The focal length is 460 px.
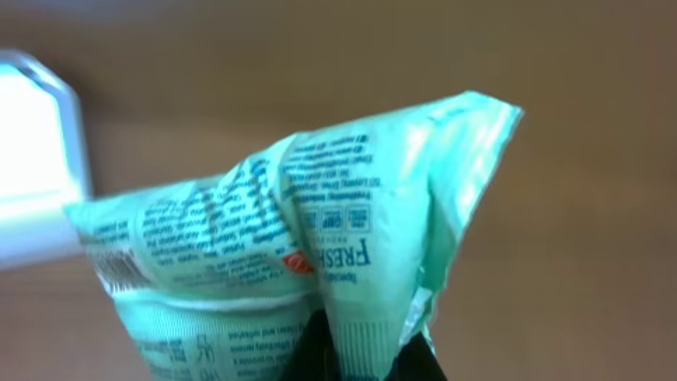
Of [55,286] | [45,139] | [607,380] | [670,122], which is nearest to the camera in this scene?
[45,139]

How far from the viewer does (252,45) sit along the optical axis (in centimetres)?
38.2

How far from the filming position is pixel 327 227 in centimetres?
7.9

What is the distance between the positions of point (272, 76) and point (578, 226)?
0.339 metres

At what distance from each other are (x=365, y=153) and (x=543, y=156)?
46.0 centimetres

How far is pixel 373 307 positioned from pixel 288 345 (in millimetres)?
28

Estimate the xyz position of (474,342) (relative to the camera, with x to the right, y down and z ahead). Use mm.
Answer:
(116, 129, 385)

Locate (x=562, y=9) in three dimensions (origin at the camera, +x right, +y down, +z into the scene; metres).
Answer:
(0.185, -0.150, 0.355)

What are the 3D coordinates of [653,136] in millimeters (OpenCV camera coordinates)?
(374, -64, 508)

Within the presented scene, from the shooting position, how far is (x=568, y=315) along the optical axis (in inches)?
16.11

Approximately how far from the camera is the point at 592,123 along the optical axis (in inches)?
19.75

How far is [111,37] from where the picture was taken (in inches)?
14.57

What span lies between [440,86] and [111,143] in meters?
0.308

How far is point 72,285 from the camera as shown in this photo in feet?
1.170

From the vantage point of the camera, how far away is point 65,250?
36.6cm

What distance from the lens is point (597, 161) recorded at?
0.492 metres

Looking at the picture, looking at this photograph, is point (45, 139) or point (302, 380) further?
point (45, 139)

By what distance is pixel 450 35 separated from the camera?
0.379 metres

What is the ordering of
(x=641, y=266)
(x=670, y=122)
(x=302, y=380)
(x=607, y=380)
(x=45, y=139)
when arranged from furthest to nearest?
(x=670, y=122) → (x=641, y=266) → (x=607, y=380) → (x=45, y=139) → (x=302, y=380)

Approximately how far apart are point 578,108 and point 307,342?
0.498 meters

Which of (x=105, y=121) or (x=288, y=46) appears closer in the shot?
(x=288, y=46)

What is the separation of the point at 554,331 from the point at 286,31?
1.150ft

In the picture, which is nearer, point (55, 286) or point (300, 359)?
point (300, 359)
